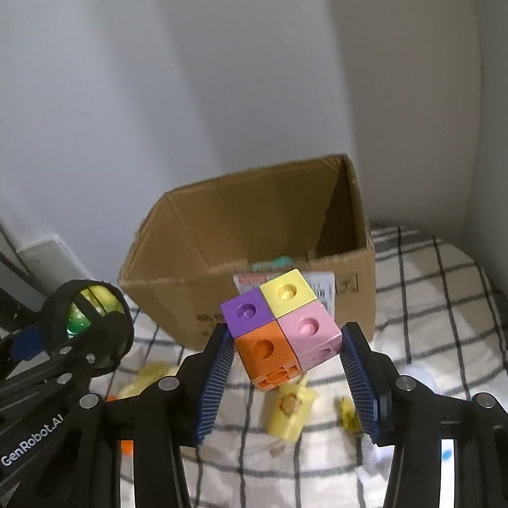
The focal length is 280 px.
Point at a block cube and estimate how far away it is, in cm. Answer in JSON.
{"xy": [282, 323], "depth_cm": 11.1}
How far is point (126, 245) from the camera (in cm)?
51.8
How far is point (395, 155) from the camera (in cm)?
33.3
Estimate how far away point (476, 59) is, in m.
0.211
